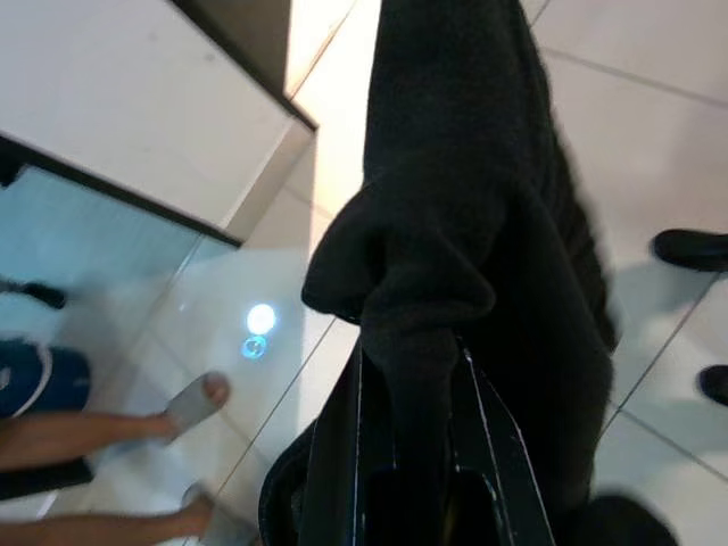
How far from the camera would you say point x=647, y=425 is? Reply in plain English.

772 mm or so.

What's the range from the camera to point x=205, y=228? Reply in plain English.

1052 mm.

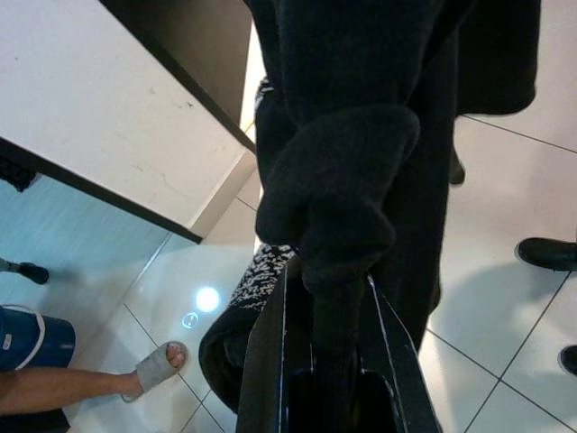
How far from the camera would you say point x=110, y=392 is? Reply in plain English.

1093 mm or so.

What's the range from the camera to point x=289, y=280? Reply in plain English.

80 mm.

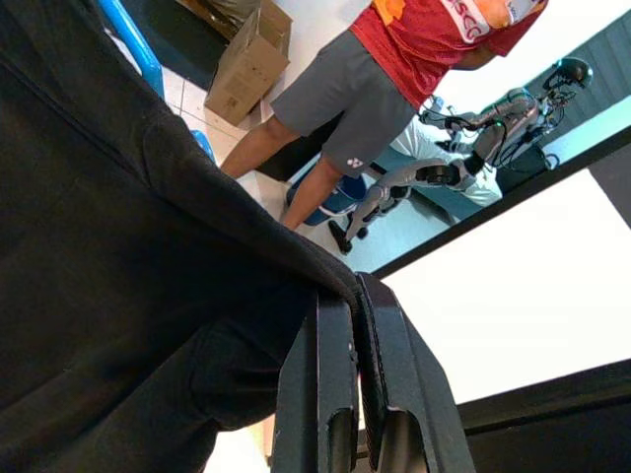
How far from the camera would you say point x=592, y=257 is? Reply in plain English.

684 mm or so.

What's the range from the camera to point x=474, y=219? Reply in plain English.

858 mm.

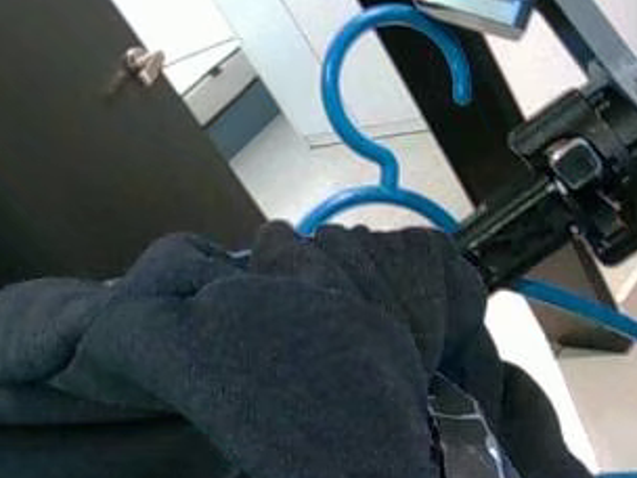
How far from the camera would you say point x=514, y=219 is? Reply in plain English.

279 mm or so.

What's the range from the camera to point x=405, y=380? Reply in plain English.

81 mm.

